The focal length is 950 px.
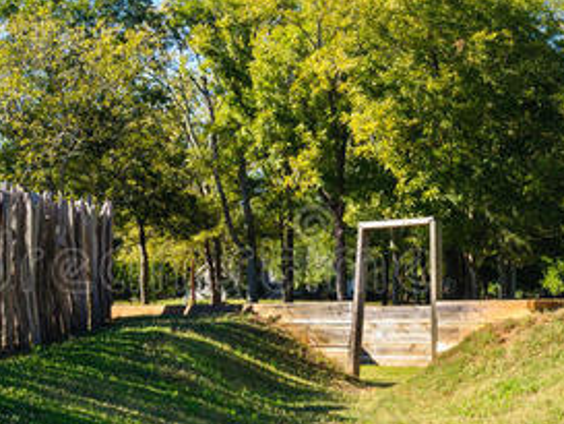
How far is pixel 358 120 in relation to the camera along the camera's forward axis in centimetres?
2684

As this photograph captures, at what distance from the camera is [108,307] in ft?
60.4

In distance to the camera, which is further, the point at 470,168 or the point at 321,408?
the point at 470,168

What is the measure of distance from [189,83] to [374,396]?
69.4 ft

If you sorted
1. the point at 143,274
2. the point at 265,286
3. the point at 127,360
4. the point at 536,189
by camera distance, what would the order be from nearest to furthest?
1. the point at 127,360
2. the point at 536,189
3. the point at 143,274
4. the point at 265,286

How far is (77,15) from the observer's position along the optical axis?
37321 millimetres

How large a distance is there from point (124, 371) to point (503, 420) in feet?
16.9

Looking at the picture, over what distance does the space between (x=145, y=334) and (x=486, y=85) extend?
15682 mm

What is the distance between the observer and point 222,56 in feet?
105

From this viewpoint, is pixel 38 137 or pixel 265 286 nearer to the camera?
pixel 38 137

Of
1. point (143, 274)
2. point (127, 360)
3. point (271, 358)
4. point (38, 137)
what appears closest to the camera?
point (127, 360)

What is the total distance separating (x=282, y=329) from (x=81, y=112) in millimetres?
8312

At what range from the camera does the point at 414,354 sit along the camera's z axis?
1939 cm

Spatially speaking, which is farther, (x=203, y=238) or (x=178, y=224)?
(x=203, y=238)

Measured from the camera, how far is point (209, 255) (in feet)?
132

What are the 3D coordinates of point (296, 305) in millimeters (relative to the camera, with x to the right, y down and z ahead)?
(321, 2113, 21549)

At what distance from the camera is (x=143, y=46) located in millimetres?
30520

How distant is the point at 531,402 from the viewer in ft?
44.0

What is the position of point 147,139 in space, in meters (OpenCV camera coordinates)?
(-3.77, -2.03, 26.51)

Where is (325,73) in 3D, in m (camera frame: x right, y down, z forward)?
(1.26, -4.09, 28.39)

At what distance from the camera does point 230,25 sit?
107 ft

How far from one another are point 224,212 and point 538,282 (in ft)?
74.4

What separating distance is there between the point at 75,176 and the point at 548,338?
47.5ft
